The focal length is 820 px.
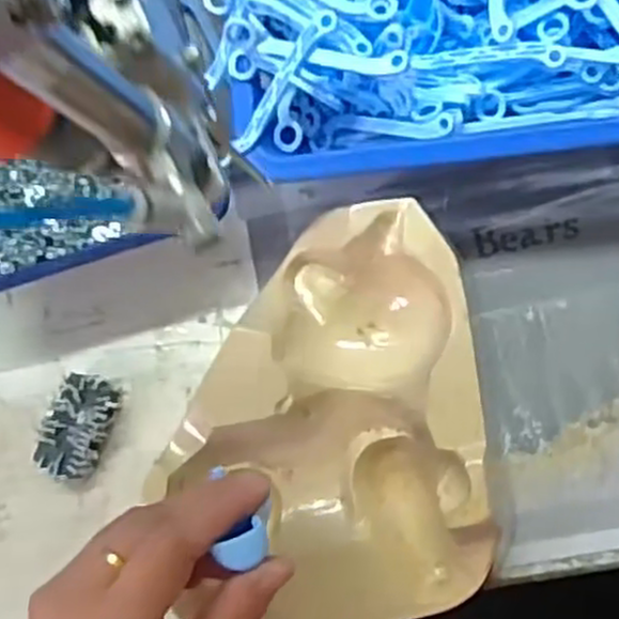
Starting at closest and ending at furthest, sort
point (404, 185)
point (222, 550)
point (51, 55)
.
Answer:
point (51, 55)
point (222, 550)
point (404, 185)

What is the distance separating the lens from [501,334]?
0.391m

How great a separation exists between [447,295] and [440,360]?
0.094 feet

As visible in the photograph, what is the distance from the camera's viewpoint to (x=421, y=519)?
373mm

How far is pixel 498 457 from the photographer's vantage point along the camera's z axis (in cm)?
38.3

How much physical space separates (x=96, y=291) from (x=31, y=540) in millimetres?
140

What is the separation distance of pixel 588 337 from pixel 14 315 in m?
0.298

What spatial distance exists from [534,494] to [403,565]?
0.237ft

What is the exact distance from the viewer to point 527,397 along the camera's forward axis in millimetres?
385

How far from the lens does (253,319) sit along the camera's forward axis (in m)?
0.379

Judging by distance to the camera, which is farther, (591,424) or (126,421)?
(126,421)

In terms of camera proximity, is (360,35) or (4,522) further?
(4,522)

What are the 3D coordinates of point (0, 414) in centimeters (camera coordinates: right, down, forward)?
(-16.6, 5.8, 45.1)

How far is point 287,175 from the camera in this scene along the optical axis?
1.186ft

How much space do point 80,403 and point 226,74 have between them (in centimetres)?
17.6

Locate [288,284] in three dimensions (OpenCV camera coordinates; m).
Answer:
(-0.009, -0.010, 0.398)

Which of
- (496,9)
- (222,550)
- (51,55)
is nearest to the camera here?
(51,55)

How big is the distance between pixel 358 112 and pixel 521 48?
7.5 cm

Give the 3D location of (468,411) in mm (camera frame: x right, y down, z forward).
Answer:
(68, 44, 343)

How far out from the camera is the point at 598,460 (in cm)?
37.5

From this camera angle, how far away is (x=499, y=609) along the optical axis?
0.551 meters

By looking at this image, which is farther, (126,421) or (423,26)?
(126,421)

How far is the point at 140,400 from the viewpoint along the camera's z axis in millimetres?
437
